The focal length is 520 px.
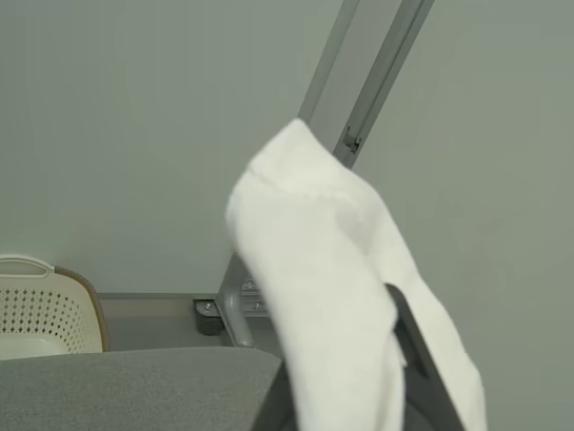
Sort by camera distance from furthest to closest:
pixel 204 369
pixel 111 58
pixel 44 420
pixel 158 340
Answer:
pixel 158 340 → pixel 111 58 → pixel 204 369 → pixel 44 420

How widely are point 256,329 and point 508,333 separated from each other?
549 millimetres

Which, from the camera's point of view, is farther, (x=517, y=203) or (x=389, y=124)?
(x=389, y=124)

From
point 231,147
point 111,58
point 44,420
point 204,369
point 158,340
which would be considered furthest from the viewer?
point 158,340

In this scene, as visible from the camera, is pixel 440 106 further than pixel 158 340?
No

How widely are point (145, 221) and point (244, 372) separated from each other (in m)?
0.43

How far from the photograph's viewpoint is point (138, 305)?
104.0cm

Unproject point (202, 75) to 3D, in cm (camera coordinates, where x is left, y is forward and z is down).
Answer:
(12.5, 81.7, -21.0)

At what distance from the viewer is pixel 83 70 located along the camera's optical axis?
75.2cm

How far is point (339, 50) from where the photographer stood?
896mm

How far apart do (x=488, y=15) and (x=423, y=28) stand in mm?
129

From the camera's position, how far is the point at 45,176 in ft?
2.67

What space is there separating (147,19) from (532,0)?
52.2 cm

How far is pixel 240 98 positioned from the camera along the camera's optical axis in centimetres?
86.0

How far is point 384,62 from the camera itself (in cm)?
91.3

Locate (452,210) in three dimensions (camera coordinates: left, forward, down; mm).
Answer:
(-249, 765, -8)

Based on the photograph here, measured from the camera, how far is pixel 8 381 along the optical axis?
1.535ft

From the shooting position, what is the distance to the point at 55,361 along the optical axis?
50.6cm

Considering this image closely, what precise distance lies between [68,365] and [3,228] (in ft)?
1.37

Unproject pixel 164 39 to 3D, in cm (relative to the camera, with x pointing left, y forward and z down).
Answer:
(16.9, 77.0, -24.6)

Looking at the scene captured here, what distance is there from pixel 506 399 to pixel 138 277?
0.67 metres

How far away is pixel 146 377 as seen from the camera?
52.1cm

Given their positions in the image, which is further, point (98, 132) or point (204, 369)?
point (98, 132)
